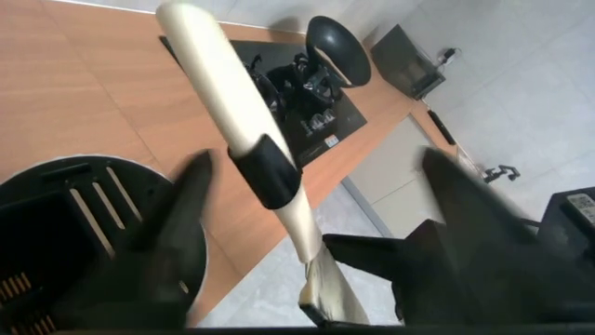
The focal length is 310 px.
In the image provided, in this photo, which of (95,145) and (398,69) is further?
(398,69)

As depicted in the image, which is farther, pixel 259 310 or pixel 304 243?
pixel 259 310

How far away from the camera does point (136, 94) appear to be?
20.72 inches

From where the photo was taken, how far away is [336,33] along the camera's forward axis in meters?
1.003

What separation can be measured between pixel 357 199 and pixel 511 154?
3.072ft

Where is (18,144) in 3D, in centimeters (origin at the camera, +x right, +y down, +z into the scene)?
(-33.1, -3.1, 35.8)

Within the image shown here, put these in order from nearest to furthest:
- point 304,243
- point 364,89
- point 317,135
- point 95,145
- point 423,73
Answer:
1. point 304,243
2. point 95,145
3. point 317,135
4. point 364,89
5. point 423,73

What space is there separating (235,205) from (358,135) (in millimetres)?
588

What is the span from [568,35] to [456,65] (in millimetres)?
495

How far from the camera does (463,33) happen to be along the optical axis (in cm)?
165.1

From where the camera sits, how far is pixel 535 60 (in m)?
1.550

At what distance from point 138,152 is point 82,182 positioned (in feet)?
0.945

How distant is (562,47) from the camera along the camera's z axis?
149.0cm

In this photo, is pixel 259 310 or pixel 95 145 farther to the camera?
pixel 259 310

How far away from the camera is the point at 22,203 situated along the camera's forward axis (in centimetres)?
17.2

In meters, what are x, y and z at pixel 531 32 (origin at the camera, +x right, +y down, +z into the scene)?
(1.205, -0.709, 1.523)

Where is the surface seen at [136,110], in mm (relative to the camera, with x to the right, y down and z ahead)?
(-269, -103, 509)

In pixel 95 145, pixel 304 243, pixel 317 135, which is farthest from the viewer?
pixel 317 135

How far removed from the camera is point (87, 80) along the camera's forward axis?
47.5 cm

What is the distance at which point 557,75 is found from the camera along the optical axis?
1534mm

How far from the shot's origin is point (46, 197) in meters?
0.183

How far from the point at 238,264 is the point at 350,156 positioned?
0.524m

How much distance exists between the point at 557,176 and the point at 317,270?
7.006 feet
